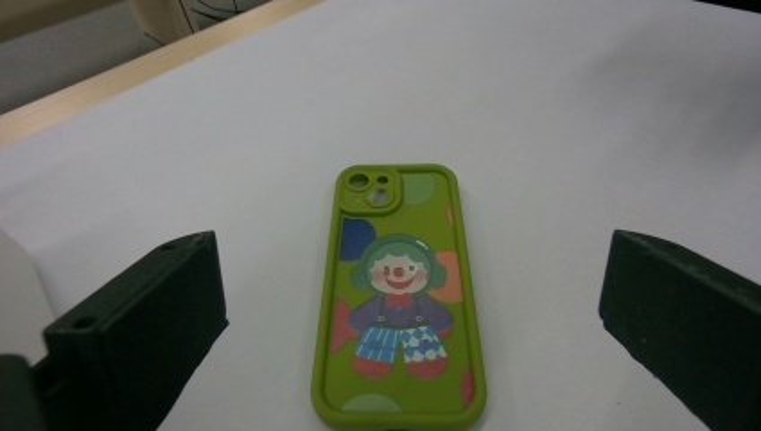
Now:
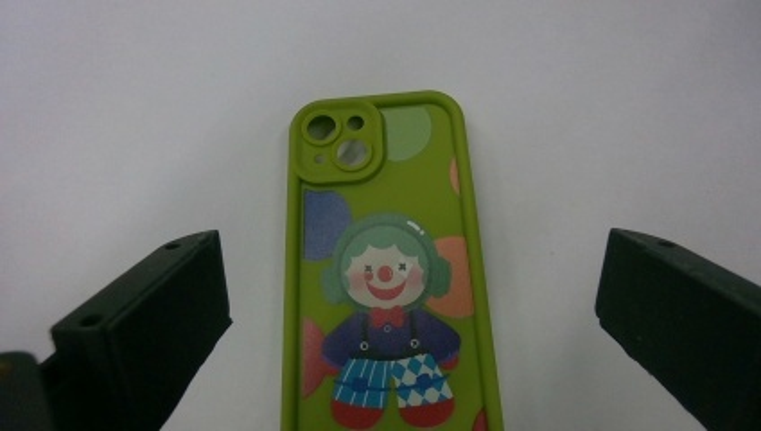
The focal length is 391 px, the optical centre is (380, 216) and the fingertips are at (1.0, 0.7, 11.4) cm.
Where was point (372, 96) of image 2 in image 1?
[395, 164]
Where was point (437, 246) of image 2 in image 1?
[437, 257]
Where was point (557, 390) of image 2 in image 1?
[528, 366]
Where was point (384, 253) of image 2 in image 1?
[399, 259]
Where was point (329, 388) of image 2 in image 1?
[352, 347]
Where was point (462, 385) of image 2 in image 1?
[453, 348]
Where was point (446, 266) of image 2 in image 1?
[443, 269]
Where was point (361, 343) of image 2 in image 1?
[378, 317]
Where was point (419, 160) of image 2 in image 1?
[425, 204]
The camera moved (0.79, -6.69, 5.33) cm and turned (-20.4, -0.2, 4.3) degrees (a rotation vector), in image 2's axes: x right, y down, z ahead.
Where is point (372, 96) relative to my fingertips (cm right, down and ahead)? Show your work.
In image 1: (395, 164)
Lens distortion: small
With the camera's turn undone = (395, 164) rotated by (20.4, 0.2, -4.3) degrees = (388, 7)
Shift in y = 7 - 96 = -89 px
Pixels from centre = 7 - 216 = -209 px
Depth = (focal length · move down - pixels from centre · move ahead) / shift = (391 · (-6.69) - (-209) · 5.33) / (-89) = (-2615.79 - (-1113.97)) / (-89) = -1501.82 / (-89) = 16.9 cm
Right of the camera = (x - centre x) · depth / focal length = (372 - 380) · 16.9 / 391 = -0.3 cm
Down from the camera = (y - centre y) · depth / focal length = (96 - 216) · 16.9 / 391 = -5.2 cm
From the fingertips = (right, down, depth) - fingertips = (-0.3, -5.2, 16.9) - (1.0, 0.7, 11.4) = (-1.3, -5.9, 5.5) cm
Between the fingers? no
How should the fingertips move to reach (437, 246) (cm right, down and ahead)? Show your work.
In image 1: (437, 257)
Lens distortion: small
With the camera's turn undone = (437, 257) rotated by (20.4, 0.2, -4.3) degrees = (438, 111)
Shift in y = 111 - 246 = -135 px
Pixels from centre = 111 - 216 = -105 px
Depth = (focal length · move down - pixels from centre · move ahead) / shift = (391 · (-6.69) - (-105) · 5.33) / (-135) = (-2615.79 - (-559.65)) / (-135) = -2056.14 / (-135) = 15.2 cm
Right of the camera = (x - centre x) · depth / focal length = (437 - 380) · 15.2 / 391 = 2.2 cm
Down from the camera = (y - centre y) · depth / focal length = (246 - 216) · 15.2 / 391 = 1.2 cm
From the fingertips = (right, down, depth) - fingertips = (2.2, 1.2, 15.2) - (1.0, 0.7, 11.4) = (1.2, 0.5, 3.8) cm
Between the fingers? no
